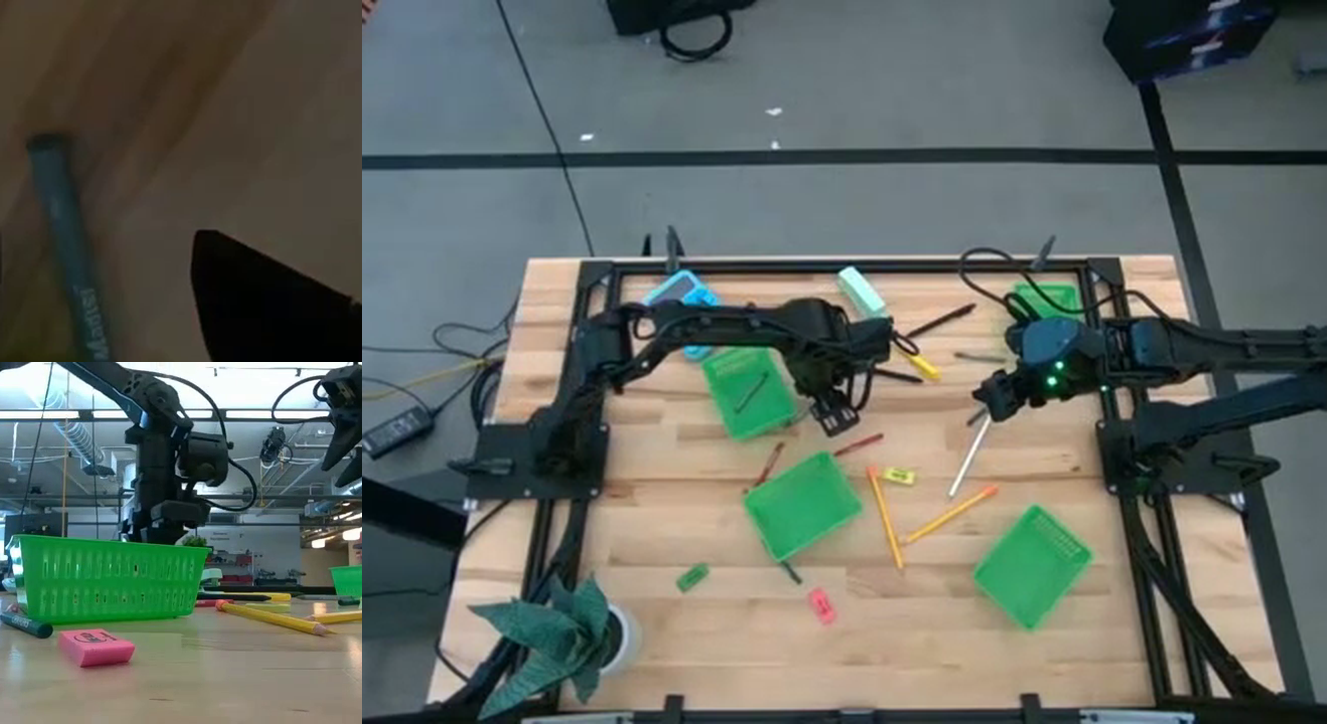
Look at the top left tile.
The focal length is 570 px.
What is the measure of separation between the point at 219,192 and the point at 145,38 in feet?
0.13

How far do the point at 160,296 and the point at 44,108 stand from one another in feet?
0.19

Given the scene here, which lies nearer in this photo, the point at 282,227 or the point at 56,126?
the point at 56,126

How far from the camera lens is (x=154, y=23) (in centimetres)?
12.1

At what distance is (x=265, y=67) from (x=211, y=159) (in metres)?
0.02

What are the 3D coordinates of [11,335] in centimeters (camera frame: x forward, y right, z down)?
(14.3, -4.4, 4.1)

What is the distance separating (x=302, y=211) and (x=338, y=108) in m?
0.03

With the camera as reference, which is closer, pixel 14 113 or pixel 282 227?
pixel 14 113

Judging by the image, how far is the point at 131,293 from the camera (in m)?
0.14

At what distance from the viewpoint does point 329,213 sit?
14.6cm

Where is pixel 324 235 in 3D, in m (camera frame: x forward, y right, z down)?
(0.149, 0.034, 0.013)

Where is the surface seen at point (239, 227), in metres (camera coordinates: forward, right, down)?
(0.143, 0.013, 0.011)

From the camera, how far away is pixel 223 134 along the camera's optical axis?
13.3 cm

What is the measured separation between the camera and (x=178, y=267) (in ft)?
0.47

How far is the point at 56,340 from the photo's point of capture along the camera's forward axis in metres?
0.15

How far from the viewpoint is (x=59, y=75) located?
121mm

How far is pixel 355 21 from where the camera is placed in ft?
0.42

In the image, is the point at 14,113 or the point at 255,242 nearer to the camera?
the point at 14,113

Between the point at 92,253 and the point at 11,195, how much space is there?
0.082 ft

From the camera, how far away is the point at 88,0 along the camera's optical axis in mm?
116
